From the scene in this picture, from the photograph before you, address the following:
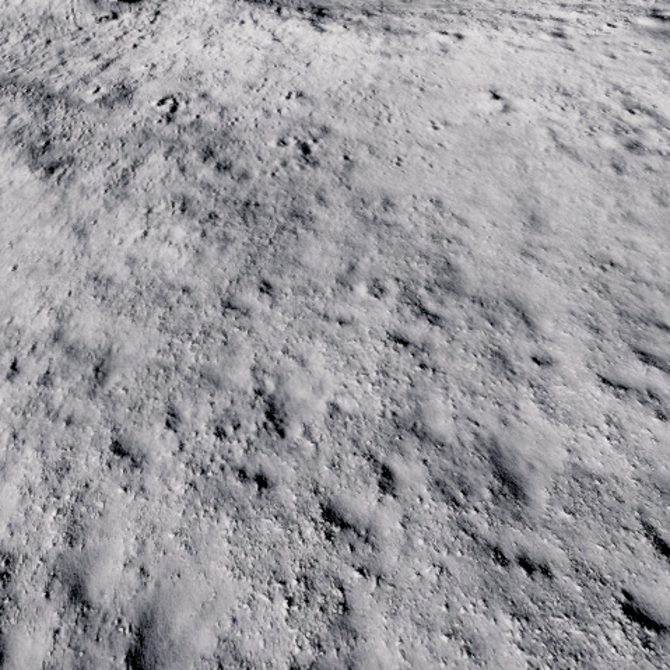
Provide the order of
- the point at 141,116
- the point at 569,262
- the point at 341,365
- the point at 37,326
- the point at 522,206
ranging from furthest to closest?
1. the point at 141,116
2. the point at 522,206
3. the point at 569,262
4. the point at 37,326
5. the point at 341,365

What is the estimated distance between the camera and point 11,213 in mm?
14415

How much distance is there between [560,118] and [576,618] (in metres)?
16.9

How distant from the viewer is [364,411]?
8.30 meters

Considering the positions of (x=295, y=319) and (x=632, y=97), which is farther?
(x=632, y=97)

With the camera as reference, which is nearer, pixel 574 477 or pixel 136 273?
pixel 574 477

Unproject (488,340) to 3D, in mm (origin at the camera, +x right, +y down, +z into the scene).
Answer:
(3204, 137, 9456)

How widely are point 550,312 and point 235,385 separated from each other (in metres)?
6.98

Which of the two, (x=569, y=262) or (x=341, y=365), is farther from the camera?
(x=569, y=262)

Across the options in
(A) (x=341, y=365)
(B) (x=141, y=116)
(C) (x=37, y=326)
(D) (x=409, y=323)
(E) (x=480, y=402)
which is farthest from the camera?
(B) (x=141, y=116)

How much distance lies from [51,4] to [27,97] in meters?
18.3

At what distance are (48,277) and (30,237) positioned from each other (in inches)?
98.8

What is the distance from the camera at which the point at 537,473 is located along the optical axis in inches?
284

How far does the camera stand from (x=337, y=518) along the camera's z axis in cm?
675

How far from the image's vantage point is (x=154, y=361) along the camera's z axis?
9.52 meters

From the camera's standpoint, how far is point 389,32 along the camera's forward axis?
83.4 ft

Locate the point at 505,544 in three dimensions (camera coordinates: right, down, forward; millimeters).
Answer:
(2450, 3032, 6380)

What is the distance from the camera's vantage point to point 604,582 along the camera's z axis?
19.5 feet

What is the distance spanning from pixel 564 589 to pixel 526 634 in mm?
832

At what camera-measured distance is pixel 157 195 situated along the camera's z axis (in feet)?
48.0

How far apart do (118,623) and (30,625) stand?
123 cm

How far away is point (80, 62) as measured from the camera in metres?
26.2

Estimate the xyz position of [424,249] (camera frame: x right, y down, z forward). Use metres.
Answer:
(2.33, -2.21, 11.92)
